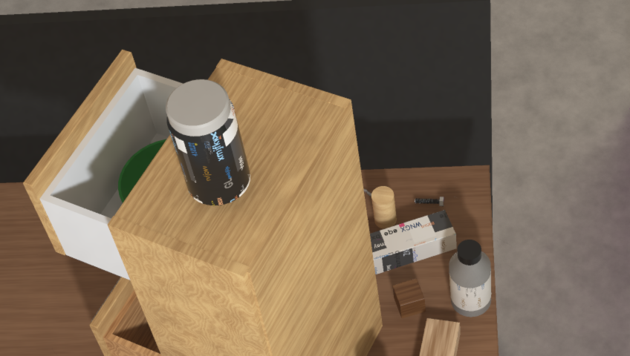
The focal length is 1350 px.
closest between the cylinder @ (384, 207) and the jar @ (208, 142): The jar.
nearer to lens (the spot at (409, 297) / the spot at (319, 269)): The spot at (319, 269).
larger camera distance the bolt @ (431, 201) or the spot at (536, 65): The spot at (536, 65).
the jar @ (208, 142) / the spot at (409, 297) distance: 1.9 feet.
